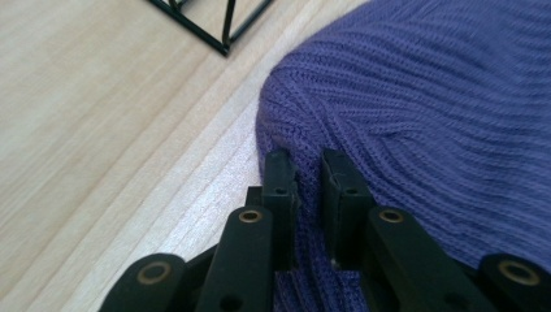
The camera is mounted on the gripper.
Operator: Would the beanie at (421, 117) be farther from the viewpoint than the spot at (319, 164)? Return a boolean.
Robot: True
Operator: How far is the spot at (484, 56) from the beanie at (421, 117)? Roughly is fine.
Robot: 4cm
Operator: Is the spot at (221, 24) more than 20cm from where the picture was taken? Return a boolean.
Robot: False
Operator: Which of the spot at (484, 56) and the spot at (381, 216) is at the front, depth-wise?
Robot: The spot at (381, 216)
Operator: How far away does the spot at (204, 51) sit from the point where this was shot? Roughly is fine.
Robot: 14cm
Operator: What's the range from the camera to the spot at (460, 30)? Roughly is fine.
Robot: 12cm
